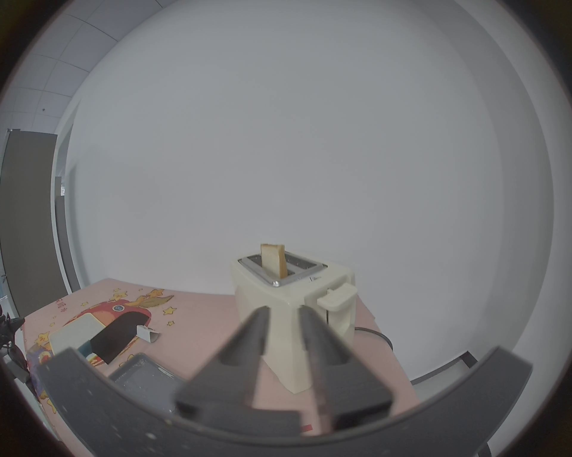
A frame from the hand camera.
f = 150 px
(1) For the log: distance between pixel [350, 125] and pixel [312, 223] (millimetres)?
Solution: 286 mm.
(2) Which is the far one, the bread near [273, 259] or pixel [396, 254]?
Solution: Pixel [396, 254].
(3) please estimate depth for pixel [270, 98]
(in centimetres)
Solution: 35.4 cm.
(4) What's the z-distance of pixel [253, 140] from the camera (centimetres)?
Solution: 37.8 cm.
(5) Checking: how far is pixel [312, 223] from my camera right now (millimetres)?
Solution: 391 mm.
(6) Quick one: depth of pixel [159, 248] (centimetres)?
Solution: 44.8 cm.
